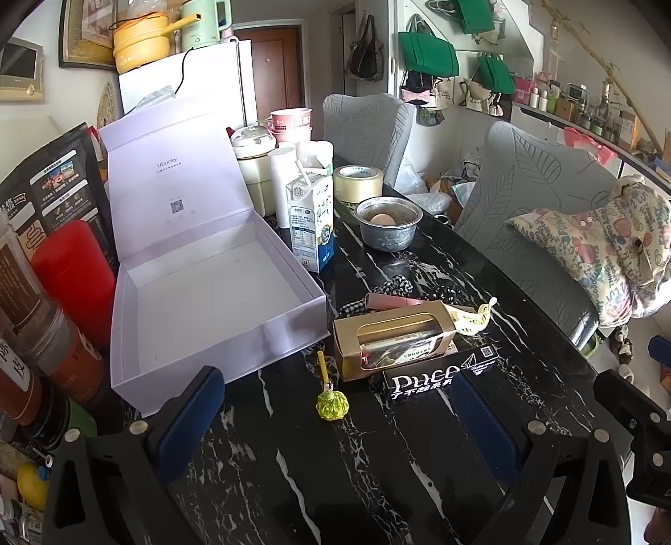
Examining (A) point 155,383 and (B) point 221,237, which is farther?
(B) point 221,237

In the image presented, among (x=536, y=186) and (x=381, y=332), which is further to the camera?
(x=536, y=186)

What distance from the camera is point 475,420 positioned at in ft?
0.256

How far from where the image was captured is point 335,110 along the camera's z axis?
0.823m

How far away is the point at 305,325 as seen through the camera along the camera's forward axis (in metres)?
0.255

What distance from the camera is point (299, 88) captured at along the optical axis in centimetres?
321.2

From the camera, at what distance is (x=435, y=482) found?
160mm

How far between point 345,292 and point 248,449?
21.1 centimetres

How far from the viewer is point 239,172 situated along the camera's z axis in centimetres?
39.5

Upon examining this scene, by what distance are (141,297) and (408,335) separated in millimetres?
362

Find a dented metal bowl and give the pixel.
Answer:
(388, 223)

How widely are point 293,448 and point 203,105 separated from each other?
1.715 ft

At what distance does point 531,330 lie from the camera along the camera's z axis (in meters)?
0.274

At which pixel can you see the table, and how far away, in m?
(380,477), 0.170 m

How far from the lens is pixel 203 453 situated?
18.0 centimetres

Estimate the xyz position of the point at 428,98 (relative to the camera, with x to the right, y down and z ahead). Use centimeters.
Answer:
(66.0, -125.6, 159.6)

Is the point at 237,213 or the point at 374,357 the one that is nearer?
the point at 374,357

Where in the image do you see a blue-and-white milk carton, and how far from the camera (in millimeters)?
(311, 228), 323 millimeters

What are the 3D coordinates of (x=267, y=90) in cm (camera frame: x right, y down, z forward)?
(-92.0, -251.5, 308.1)

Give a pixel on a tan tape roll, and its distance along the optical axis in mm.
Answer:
(358, 182), 503 mm

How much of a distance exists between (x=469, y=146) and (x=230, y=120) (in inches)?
75.77
